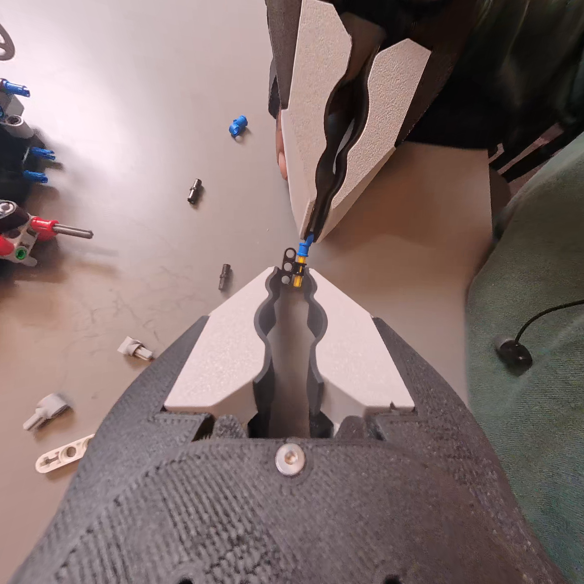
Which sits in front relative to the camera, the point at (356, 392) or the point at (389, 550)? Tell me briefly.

Looks like the point at (389, 550).

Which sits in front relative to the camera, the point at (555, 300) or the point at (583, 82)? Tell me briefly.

Looks like the point at (555, 300).

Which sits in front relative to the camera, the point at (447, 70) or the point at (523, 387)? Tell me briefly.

Looks like the point at (447, 70).

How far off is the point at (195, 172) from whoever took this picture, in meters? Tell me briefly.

0.164 m from the camera.

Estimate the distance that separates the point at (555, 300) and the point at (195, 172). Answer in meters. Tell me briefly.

Just about 0.238 m.

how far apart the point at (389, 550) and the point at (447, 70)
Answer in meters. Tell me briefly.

My estimate is 0.177 m.

